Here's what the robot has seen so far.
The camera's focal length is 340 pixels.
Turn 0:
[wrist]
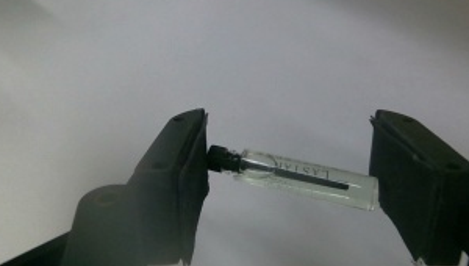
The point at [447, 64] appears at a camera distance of 17.7 cm.
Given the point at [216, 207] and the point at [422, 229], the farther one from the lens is the point at [216, 207].
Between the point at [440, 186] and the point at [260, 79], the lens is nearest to the point at [440, 186].
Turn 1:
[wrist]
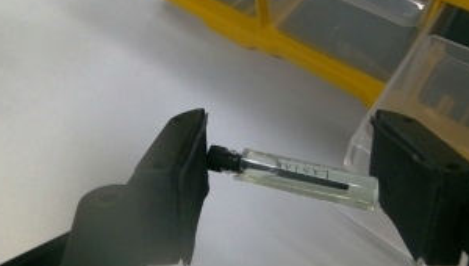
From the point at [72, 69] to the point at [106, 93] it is 5.0 cm.
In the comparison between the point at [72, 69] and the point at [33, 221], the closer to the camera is the point at [33, 221].
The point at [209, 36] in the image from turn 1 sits 31.2 cm from the camera.
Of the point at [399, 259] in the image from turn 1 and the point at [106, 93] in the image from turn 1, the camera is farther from the point at [106, 93] in the image from turn 1.
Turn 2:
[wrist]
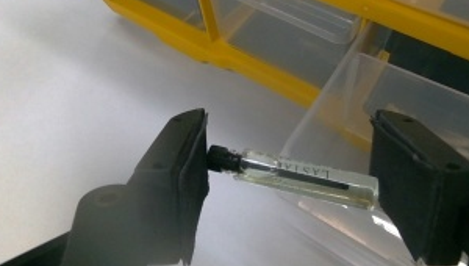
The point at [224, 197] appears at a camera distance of 23.9 cm.
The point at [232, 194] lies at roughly 23.9 cm from the camera.
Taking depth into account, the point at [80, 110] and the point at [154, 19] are 10.0 cm apart.
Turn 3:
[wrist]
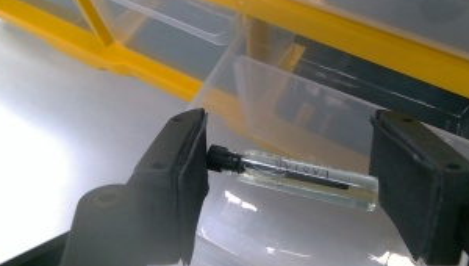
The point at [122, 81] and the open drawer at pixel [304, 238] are 17.2 cm apart.
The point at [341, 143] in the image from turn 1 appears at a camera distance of 24.0 cm.
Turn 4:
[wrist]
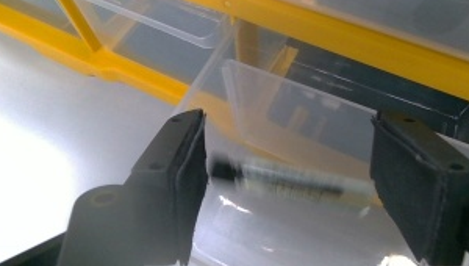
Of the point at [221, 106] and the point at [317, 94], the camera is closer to the point at [317, 94].
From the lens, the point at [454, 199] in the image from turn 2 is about 6.6 cm away.
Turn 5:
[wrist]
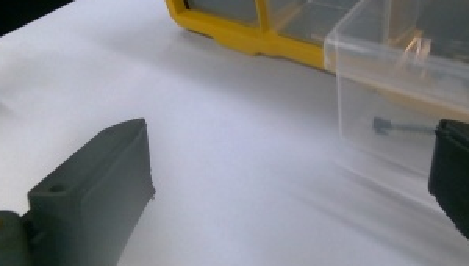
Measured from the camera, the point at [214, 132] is 27.8 cm away.
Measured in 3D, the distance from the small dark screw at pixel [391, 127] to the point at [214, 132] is 14.2 cm.
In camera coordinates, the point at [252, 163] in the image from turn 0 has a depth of 9.1 cm.
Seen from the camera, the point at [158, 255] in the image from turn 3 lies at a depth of 7.7 cm.
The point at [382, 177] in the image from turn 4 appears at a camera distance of 9.2 cm.
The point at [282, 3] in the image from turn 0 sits 22.6 cm from the camera.
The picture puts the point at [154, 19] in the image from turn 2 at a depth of 30.2 cm.
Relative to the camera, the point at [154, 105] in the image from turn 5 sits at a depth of 31.9 cm.
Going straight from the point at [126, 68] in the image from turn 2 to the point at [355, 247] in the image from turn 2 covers 23.9 cm.
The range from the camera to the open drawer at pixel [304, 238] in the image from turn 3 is 19.9 cm.
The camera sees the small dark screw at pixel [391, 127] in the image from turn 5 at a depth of 17.7 cm.
